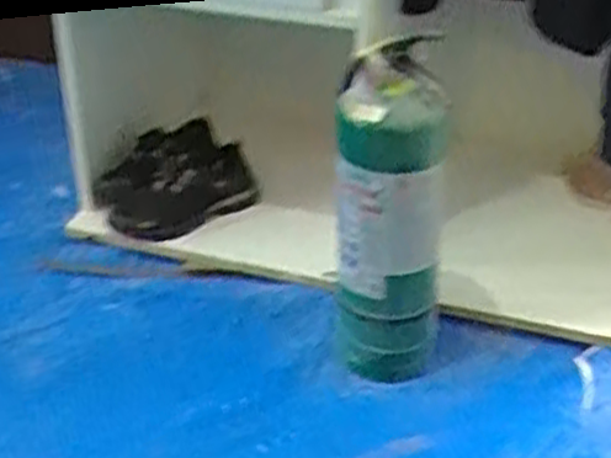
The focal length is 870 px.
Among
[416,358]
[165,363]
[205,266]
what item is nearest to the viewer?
[416,358]

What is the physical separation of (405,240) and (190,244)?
0.545 meters

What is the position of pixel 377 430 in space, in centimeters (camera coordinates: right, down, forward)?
(9.6, 27.0, 116.9)

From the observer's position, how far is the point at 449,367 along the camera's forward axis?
4.072ft

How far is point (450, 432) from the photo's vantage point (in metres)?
1.160

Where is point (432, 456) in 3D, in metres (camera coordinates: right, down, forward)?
(0.165, 0.294, 1.127)

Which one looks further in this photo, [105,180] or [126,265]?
[126,265]

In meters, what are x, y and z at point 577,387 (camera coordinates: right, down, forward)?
(0.379, 0.221, 1.215)

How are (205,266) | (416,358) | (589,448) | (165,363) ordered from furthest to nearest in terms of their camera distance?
1. (205,266)
2. (165,363)
3. (416,358)
4. (589,448)

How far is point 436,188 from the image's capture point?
42.08 inches

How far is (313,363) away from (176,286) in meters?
0.300

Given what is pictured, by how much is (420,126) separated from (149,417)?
1.946ft

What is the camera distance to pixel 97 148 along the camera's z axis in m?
1.304

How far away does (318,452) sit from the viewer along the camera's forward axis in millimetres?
1158

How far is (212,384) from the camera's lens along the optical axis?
1.256 meters

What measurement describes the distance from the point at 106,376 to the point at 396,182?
596mm

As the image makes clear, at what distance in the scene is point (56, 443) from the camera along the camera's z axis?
1184 mm

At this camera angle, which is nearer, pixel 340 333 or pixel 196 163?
pixel 340 333

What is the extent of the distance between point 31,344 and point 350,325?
1.582 feet

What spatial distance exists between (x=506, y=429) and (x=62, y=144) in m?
0.758

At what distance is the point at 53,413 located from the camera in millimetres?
1221

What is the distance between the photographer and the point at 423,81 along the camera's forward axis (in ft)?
3.115

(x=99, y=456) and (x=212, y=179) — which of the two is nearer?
(x=99, y=456)
